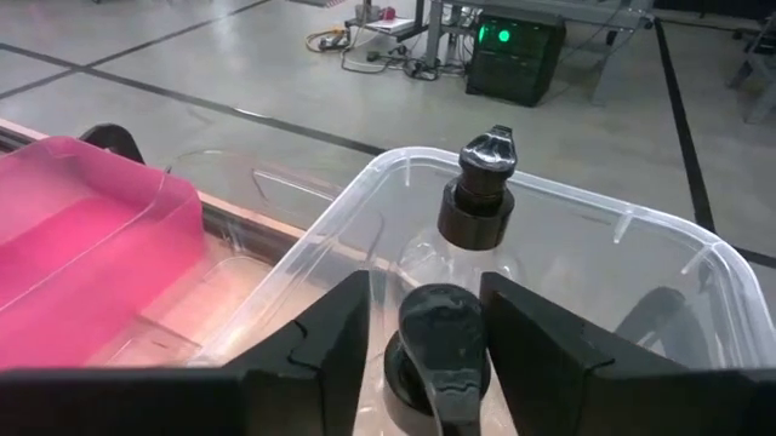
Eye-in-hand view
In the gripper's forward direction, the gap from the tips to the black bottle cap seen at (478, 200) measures 5.4 cm.
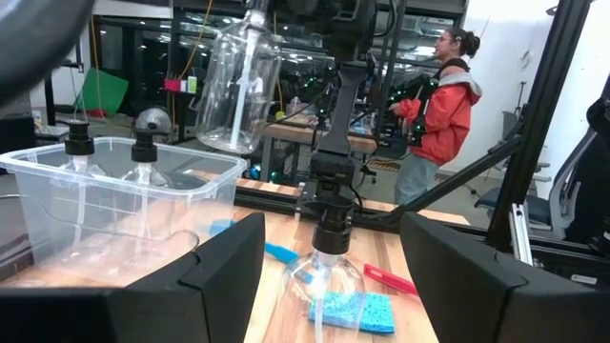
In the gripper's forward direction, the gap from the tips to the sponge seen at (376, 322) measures 18.5 cm.
